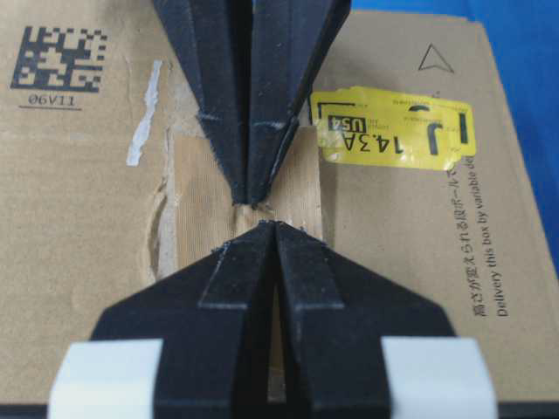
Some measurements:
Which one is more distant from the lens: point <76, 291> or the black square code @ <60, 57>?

black square code @ <60, 57>

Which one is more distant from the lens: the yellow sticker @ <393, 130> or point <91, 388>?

yellow sticker @ <393, 130>

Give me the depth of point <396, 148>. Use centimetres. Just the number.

20.3

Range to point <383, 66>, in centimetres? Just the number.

22.1

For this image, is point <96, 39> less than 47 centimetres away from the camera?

Yep

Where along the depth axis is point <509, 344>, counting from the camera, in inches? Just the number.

6.9

